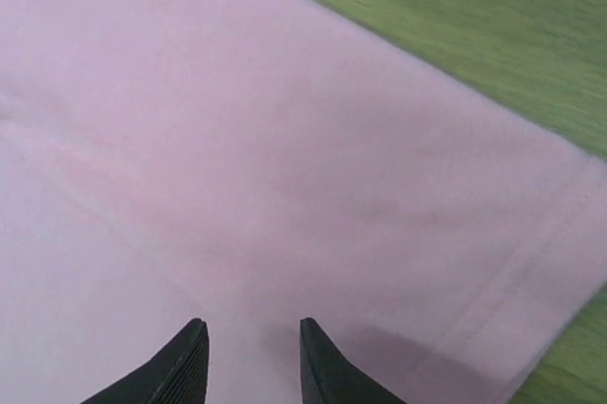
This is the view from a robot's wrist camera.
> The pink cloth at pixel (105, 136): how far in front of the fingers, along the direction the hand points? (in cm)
8.1 centimeters forward.
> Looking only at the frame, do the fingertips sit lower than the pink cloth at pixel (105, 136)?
Yep.
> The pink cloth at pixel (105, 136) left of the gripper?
yep
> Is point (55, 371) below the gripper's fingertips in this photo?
Yep.
